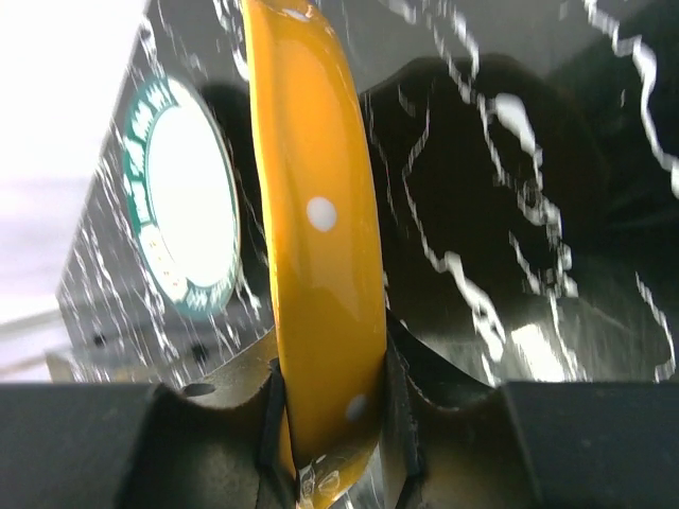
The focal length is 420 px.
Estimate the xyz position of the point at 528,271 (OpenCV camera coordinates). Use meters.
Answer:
(0.079, 0.006, 0.177)

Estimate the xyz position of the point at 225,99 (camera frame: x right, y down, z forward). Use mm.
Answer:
(-87, -118, 306)

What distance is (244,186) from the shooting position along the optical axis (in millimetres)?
309

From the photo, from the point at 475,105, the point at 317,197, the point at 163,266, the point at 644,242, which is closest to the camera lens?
the point at 317,197

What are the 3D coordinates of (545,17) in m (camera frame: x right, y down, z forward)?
(0.076, -0.091, 0.154)

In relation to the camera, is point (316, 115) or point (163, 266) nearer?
point (316, 115)

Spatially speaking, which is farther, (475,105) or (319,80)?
(475,105)

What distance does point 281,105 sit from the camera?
0.09 metres

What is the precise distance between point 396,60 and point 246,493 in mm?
195

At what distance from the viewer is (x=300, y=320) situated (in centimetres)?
8.8

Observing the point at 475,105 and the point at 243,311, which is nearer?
the point at 475,105

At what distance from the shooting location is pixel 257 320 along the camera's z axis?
336 mm

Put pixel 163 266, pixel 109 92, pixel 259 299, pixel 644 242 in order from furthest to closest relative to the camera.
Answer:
pixel 109 92
pixel 163 266
pixel 259 299
pixel 644 242

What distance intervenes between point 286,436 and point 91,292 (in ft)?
2.31

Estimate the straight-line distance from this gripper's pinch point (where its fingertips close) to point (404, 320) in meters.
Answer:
0.09

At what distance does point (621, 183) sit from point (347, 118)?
0.11 metres

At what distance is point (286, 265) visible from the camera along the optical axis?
85 mm

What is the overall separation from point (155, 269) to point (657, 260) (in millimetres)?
398

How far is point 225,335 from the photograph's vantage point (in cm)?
37.9

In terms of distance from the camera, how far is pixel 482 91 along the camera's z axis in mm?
176

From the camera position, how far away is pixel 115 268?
563mm

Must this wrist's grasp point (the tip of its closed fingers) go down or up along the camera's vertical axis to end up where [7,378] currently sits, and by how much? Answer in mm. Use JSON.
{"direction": "down", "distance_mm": 227}

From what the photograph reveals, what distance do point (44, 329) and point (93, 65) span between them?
74.7 centimetres

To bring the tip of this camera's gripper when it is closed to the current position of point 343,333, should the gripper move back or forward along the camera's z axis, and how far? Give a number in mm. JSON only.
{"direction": "back", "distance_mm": 56}

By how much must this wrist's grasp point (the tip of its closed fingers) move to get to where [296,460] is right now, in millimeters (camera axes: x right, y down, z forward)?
(-9, 27, -54)

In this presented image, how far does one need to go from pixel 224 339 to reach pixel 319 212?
1.064ft

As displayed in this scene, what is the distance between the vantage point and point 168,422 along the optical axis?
37mm
